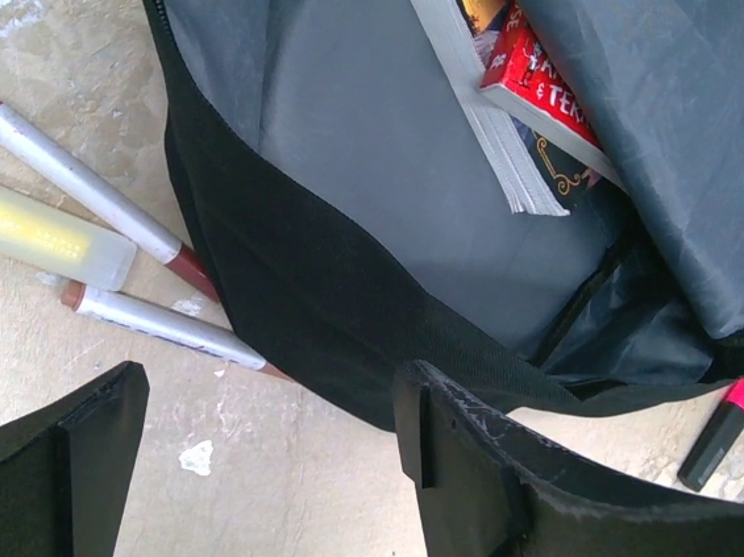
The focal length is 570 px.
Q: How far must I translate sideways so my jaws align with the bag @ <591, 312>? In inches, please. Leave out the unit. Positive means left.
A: -6.8
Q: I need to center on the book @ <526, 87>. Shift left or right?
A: right
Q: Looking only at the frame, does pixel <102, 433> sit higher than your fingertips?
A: no
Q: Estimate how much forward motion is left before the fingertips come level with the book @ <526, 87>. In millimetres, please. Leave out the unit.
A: 147
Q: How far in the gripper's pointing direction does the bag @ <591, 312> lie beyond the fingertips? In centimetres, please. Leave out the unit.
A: 12.5
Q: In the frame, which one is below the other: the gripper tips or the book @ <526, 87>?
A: the gripper tips
